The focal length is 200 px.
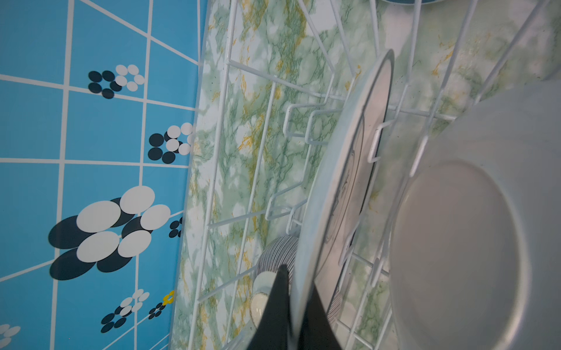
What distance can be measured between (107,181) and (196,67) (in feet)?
0.82

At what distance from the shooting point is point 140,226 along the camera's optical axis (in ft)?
1.31

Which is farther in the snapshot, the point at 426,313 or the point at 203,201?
the point at 203,201

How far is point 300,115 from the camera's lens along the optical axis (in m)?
0.26

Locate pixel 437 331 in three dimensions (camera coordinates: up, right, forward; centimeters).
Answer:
(-8.0, 7.3, 9.9)

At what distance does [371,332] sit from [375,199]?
0.15 m

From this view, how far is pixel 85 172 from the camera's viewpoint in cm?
30.8

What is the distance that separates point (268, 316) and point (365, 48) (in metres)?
0.23

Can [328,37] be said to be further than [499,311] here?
Yes

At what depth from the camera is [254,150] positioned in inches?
11.98

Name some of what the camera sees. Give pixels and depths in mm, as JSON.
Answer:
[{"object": "striped ribbed bowl", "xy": [274, 257], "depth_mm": 221}, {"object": "round white green-rimmed plate", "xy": [337, 181], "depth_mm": 62}]

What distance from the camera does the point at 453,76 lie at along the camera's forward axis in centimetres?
17.5

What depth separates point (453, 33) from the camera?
0.566 ft

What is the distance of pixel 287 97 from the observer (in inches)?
10.50

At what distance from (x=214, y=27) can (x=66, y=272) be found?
45.4 cm

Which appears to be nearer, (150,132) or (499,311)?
(499,311)

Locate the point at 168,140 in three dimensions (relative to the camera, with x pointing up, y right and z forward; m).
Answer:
(0.040, -0.249, 0.392)

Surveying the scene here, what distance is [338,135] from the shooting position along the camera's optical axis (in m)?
0.07
